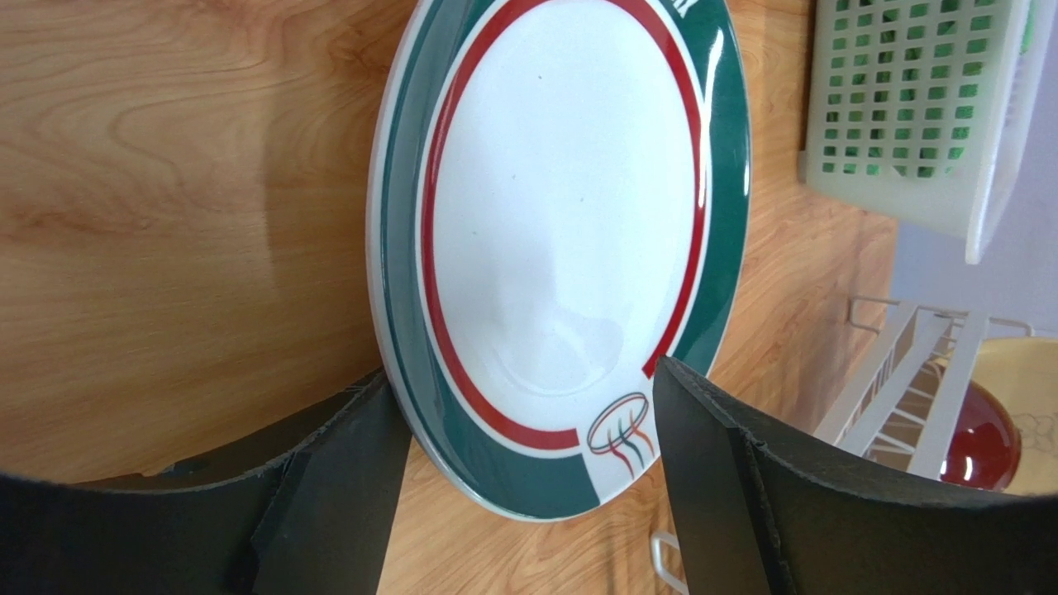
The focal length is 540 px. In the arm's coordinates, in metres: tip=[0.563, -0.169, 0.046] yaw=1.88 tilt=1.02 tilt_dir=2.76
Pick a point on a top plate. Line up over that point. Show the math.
Top plate: at (559, 191)
Where the gripper would land: (483, 356)
Error right in the image ≈ 0.032 m
Error up in the image ≈ 0.051 m
Image right, in the arm's axes = (cos(yaw), sin(yaw)) = (cos(1.88), sin(1.88)) = (-0.304, 0.953)
Image up, in the arm's axes = (-sin(yaw), cos(yaw)) = (-0.953, -0.304)
Move = error right * image right + error up * image up = 0.032 * (-0.304, 0.953) + 0.051 * (-0.953, -0.304) = (-0.058, 0.015) m
New position = tip + move = (0.563, -0.169) + (-0.058, 0.015) = (0.505, -0.154) m
Length of the move = sqrt((-0.058)^2 + 0.015^2) = 0.060 m
Lined up before moving (within 0.02 m)? 0.060 >= 0.02, so no
